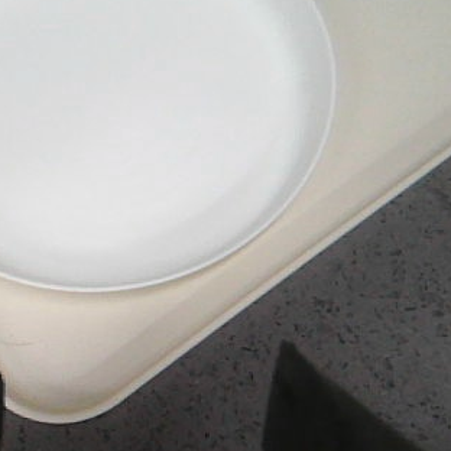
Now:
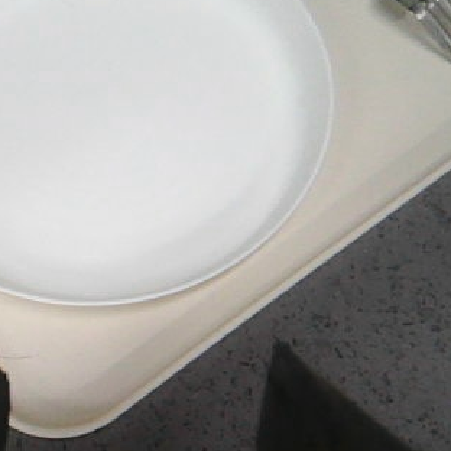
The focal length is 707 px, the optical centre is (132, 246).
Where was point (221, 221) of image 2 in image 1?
[223, 207]
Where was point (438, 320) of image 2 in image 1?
[440, 304]
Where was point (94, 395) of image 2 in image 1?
[96, 381]
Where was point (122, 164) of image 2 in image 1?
[123, 150]
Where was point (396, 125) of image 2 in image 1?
[399, 109]
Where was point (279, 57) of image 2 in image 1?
[281, 41]
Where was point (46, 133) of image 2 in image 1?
[47, 120]
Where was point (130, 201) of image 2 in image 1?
[132, 187]
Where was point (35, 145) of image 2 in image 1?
[36, 131]
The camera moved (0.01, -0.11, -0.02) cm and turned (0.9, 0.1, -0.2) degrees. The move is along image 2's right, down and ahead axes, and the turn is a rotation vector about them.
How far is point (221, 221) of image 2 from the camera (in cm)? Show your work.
Match in image 1: (223, 207)
Lens distortion: small
With the camera's turn undone = (223, 207) rotated by (-0.9, -0.1, 0.2) degrees = (222, 218)
Disparity in y = 218 - 221 = -3 px, too small to triangulate
Estimated depth: about 27.9 cm
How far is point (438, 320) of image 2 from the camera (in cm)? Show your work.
Match in image 1: (440, 304)
Lens distortion: small
With the camera's turn undone = (440, 304) rotated by (-0.9, -0.1, 0.2) degrees = (439, 316)
Disparity in y = 316 - 320 = -4 px, too small to triangulate
Estimated depth: about 26.1 cm
